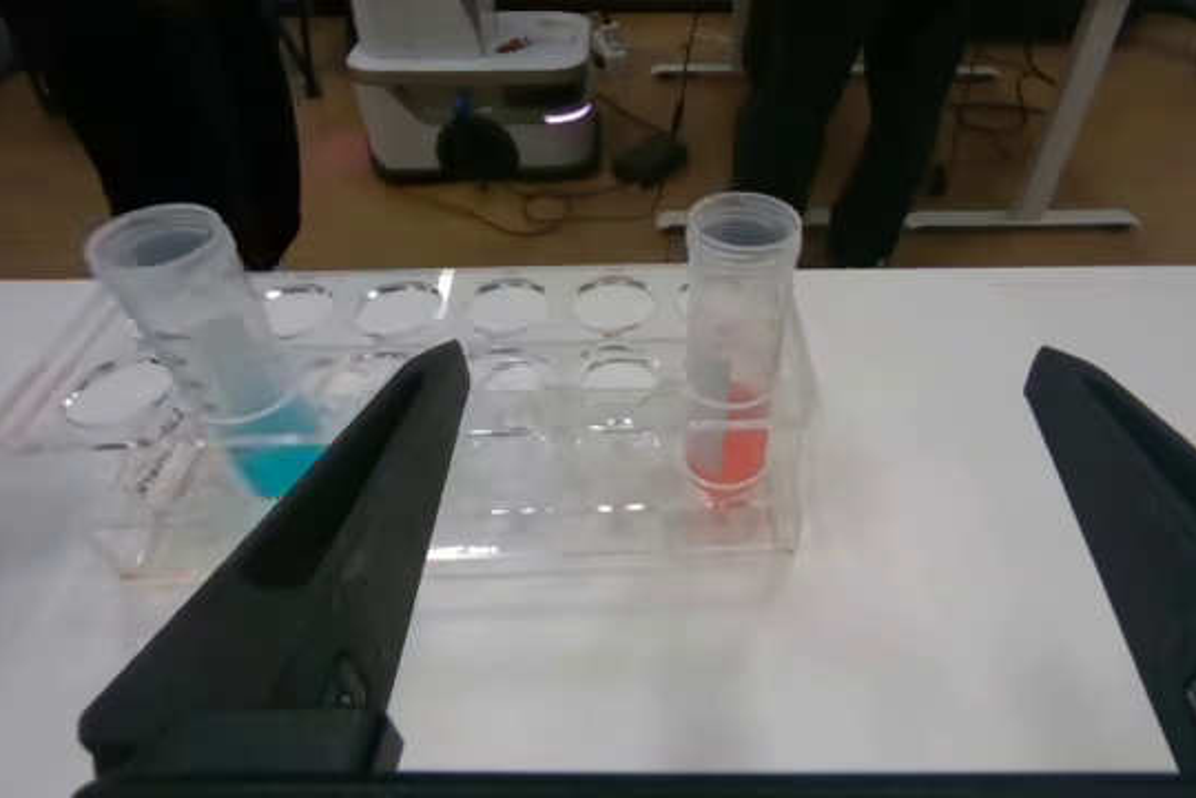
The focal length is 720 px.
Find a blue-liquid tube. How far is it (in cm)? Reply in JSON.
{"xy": [160, 253], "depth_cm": 18.0}
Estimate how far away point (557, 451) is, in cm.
27.2
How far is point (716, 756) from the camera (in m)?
0.204
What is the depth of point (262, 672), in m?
0.075
